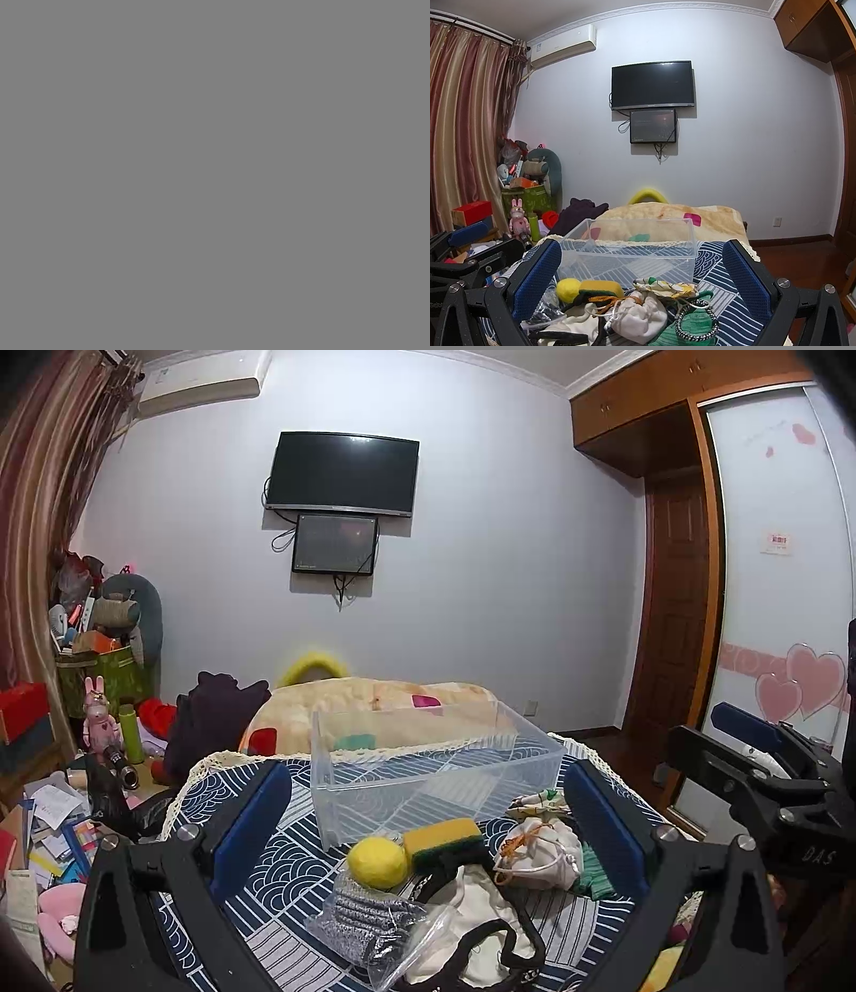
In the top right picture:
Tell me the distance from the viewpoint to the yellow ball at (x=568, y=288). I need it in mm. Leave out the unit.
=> 249
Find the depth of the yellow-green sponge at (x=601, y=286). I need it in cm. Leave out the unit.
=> 24.9
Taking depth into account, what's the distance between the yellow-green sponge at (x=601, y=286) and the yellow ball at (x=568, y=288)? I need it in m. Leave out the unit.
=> 0.058
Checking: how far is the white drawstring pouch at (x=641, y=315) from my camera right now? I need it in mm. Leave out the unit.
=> 171
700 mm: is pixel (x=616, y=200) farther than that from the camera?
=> yes
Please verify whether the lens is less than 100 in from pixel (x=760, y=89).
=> yes
